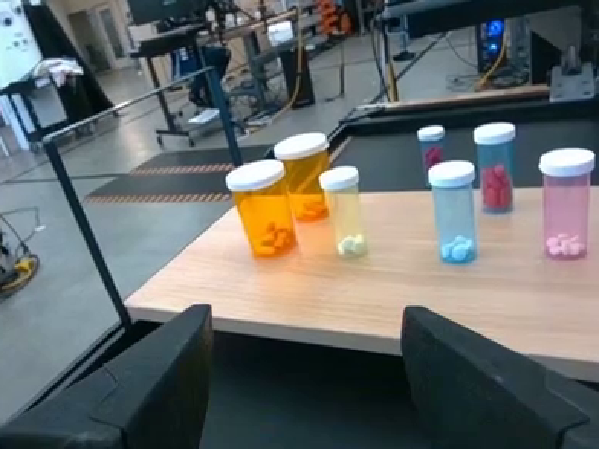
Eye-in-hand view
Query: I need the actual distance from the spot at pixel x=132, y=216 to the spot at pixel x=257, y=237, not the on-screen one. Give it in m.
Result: Around 1.96 m.
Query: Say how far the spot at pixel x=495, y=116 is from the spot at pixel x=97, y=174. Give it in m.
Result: Roughly 2.80 m.
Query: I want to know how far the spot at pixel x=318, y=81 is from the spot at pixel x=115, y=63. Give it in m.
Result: That's roughly 1.59 m.
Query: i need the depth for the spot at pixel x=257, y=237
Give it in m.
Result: 0.39 m or so.
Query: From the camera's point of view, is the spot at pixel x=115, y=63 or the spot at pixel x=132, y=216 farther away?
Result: My answer is the spot at pixel x=115, y=63.
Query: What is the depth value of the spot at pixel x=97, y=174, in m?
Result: 3.00 m or so.
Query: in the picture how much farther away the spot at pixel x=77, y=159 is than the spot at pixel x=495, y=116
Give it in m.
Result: Roughly 2.77 m farther from the camera.
